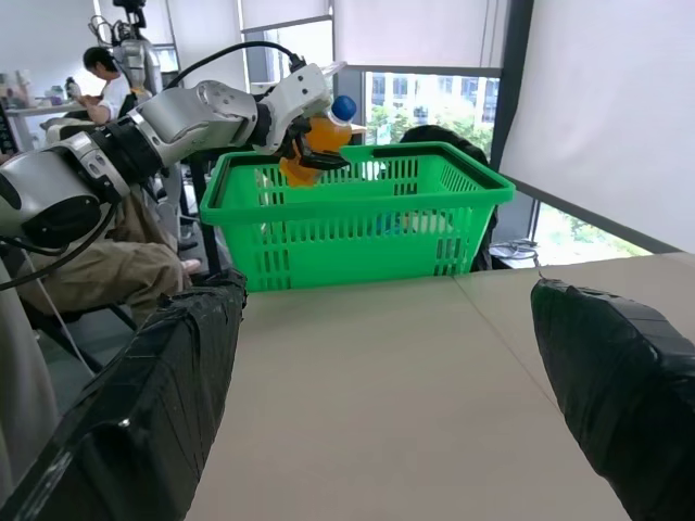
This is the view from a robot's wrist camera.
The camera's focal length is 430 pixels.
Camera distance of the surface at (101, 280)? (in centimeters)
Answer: It's roughly 102.1 cm from the lens.
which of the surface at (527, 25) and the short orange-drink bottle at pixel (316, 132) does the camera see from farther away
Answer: The surface at (527, 25) is deeper.
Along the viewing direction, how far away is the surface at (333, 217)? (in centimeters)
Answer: 49.8 cm from the camera.
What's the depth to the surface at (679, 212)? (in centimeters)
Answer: I'd say 73.0 cm.
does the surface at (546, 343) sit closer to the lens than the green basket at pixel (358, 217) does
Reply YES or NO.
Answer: YES.
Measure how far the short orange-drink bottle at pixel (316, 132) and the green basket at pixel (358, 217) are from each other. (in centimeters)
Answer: Around 11.1 cm, point to point.
